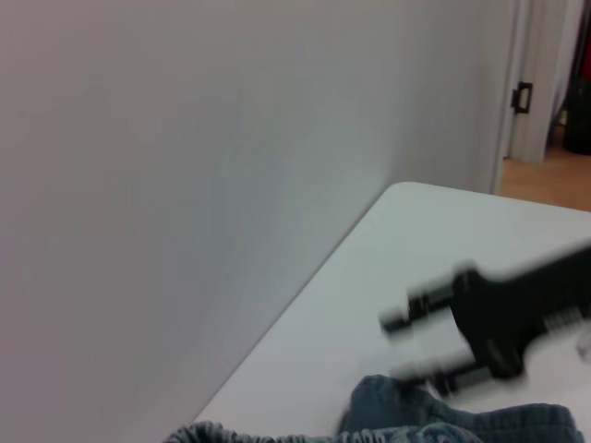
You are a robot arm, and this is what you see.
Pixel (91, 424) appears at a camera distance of 0.370 m.
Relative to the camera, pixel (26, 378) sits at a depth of 0.313 m.
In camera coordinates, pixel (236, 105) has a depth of 0.416 m.
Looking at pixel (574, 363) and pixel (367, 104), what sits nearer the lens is pixel (574, 363).
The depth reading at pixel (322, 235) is 0.594 m.
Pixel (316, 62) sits 0.500 m from the camera.
